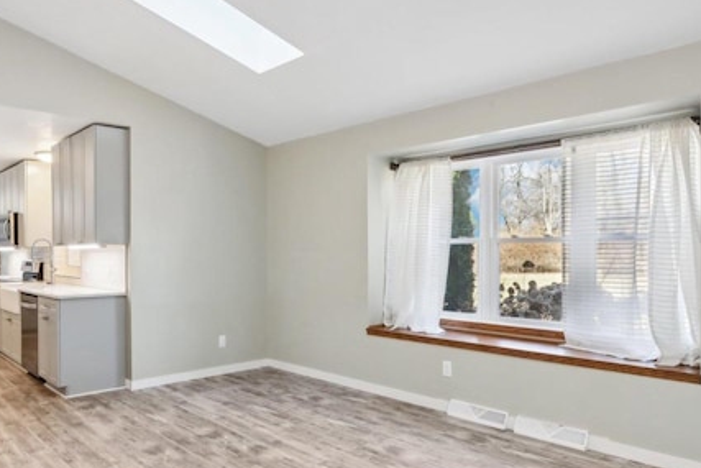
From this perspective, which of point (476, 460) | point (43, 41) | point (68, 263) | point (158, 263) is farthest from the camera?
point (68, 263)

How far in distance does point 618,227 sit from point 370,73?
1.95 metres

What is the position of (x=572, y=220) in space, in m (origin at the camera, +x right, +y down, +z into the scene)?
(1.50, -0.09, 3.86)

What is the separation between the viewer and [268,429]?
12.2 ft

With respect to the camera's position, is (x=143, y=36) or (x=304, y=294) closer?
(x=143, y=36)

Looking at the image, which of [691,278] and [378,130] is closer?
[691,278]

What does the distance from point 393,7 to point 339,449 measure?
8.91ft

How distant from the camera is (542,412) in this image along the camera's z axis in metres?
3.71

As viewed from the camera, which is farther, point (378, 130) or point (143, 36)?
point (378, 130)

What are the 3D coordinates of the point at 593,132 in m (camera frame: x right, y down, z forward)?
(1.61, -0.69, 3.79)

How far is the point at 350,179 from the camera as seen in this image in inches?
194

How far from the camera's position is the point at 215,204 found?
17.4 feet

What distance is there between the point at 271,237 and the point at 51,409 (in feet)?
8.65

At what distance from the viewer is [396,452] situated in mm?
3366

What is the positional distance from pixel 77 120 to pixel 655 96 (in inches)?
169

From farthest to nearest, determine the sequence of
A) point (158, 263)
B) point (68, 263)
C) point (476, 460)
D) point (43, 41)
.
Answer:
point (68, 263), point (158, 263), point (43, 41), point (476, 460)

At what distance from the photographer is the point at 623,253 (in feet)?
11.9

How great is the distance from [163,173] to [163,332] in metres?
1.51

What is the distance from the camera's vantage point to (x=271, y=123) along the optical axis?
5108 millimetres

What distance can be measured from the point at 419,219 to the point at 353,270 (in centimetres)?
77

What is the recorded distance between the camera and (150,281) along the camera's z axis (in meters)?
4.78

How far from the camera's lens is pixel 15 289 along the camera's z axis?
5258 mm

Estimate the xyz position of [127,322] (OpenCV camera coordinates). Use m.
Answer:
(-2.04, 0.81, 4.67)
